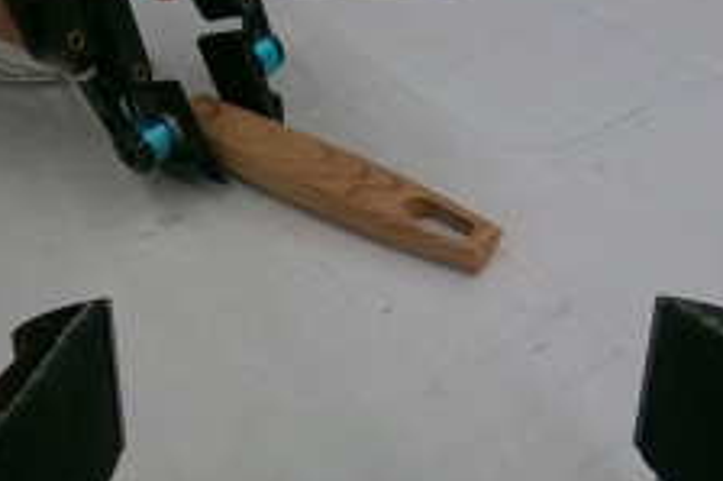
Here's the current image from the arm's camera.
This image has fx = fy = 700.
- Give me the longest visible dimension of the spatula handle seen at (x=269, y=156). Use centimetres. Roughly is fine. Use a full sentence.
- Based on the photo, the length of the spatula handle seen at (x=269, y=156) is estimated at 11 centimetres.
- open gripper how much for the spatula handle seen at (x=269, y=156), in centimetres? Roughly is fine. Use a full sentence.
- The width of the spatula handle seen at (x=269, y=156) is 2 centimetres.
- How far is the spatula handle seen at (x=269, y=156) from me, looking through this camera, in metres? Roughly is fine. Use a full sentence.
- The estimated depth of the spatula handle seen at (x=269, y=156) from the camera is 0.23 metres.
